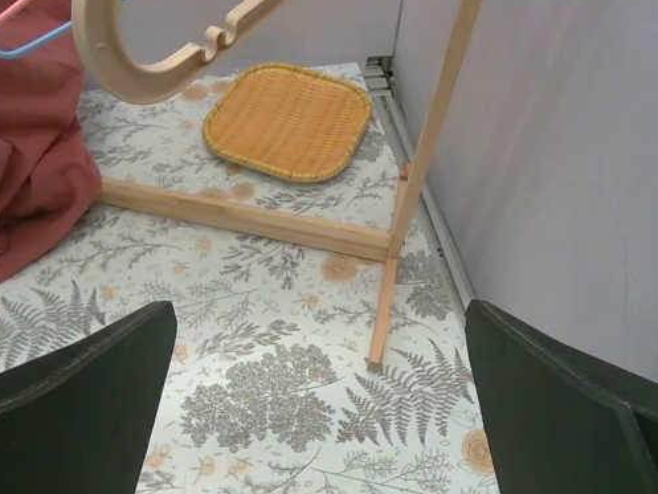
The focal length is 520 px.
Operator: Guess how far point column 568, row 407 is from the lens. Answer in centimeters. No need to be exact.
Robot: about 9 centimeters
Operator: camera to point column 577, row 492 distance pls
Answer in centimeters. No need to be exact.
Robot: about 8 centimeters
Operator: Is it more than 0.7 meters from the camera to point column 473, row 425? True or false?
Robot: false
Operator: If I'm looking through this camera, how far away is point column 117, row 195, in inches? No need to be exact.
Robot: about 24 inches
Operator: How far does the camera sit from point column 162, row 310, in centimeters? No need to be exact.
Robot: about 14 centimeters
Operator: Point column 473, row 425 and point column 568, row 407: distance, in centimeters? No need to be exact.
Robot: about 45 centimeters
